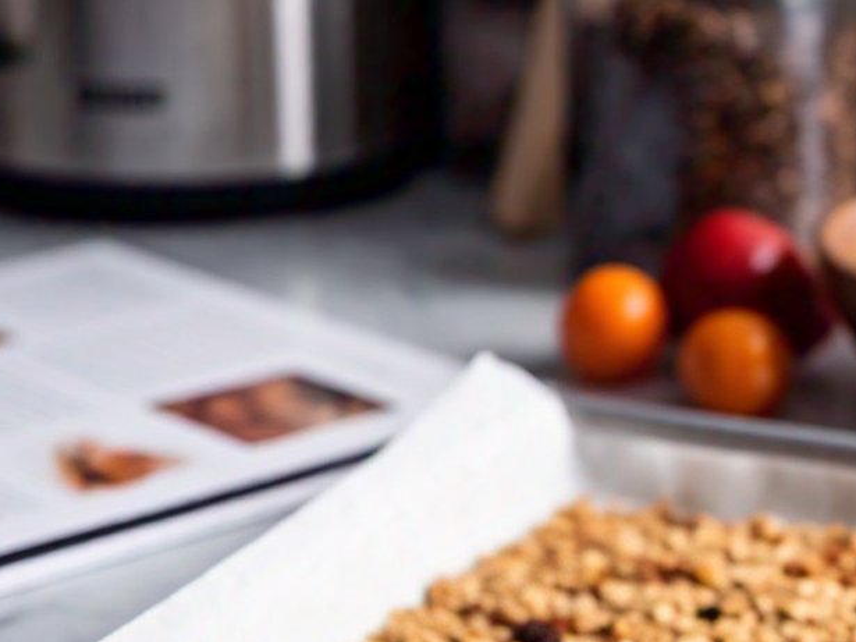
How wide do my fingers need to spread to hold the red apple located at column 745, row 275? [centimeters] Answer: 6.4 centimeters
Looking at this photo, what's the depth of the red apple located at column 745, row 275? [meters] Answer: 0.958 meters
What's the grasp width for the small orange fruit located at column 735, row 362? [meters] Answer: 0.040 meters
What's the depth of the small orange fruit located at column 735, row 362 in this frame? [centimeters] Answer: 92.5 centimeters
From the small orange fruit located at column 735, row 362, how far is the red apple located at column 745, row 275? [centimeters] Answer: 4.8 centimeters
